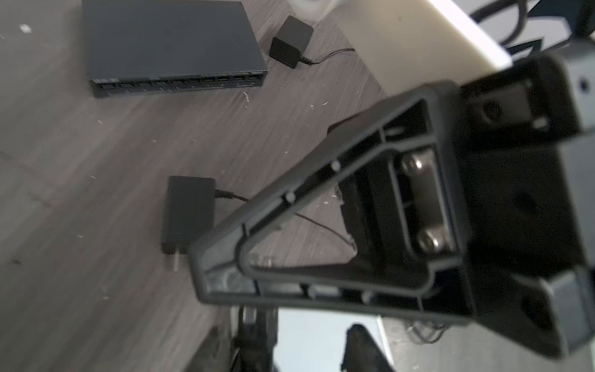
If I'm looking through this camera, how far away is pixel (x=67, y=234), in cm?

Roughly 21.3 centimetres

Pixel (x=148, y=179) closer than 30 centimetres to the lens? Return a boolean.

True

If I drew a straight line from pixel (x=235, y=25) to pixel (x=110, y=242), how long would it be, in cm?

Roughly 23.6 centimetres

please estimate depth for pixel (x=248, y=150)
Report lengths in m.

Roughly 0.290 metres

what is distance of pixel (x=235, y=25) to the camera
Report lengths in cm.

Roughly 32.4 centimetres

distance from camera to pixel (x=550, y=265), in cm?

Roughly 7.9 centimetres

